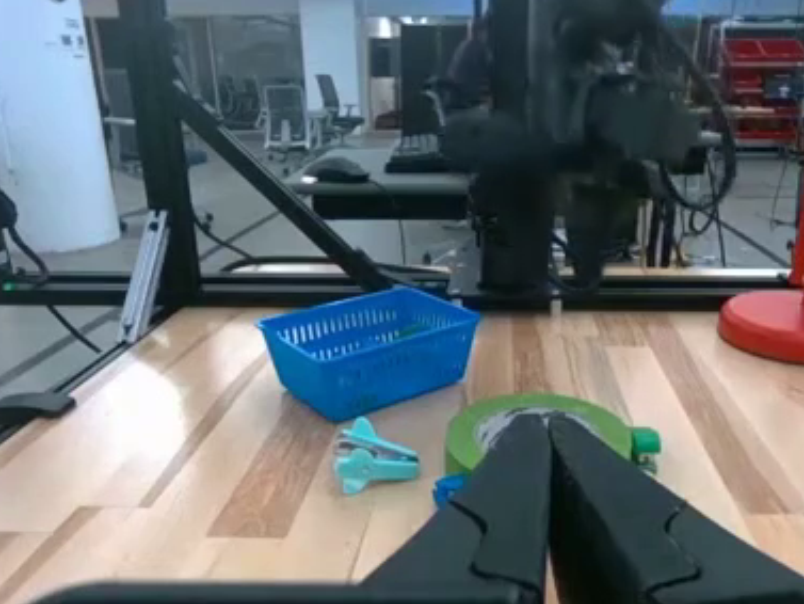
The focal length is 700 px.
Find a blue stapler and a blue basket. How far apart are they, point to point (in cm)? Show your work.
Blue stapler: at (374, 459), depth ≈ 43.4 cm
Blue basket: at (367, 366), depth ≈ 50.4 cm
Difference in the image plane ≈ 5.7 cm
Depth difference = 50.4 − 43.4 = 7.0 cm
Total distance = √(difference in the image plane² + depth difference²) = √(5.7² + 7.0²) = 9.0 cm
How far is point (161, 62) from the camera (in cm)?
68.4
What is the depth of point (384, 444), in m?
0.445
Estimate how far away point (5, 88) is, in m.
3.421
